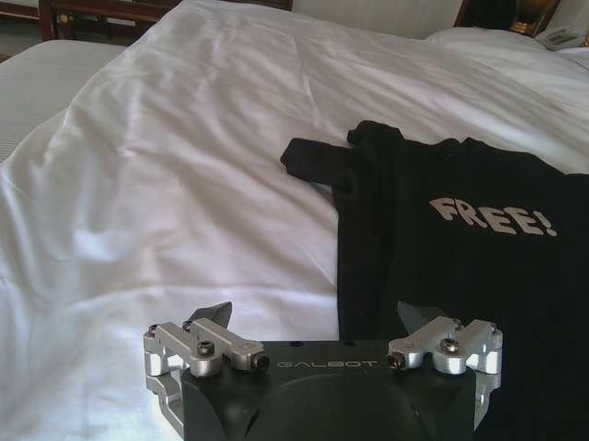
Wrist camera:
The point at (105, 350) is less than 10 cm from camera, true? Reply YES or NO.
NO
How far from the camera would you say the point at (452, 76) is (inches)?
39.4 in or so.
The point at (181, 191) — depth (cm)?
Roughly 40.0 cm from the viewpoint.
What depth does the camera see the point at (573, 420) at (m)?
0.251 m from the camera.
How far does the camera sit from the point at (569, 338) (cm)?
Roughly 30.6 cm from the viewpoint.
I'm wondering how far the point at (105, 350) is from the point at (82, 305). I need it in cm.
Around 5.5 cm, point to point.
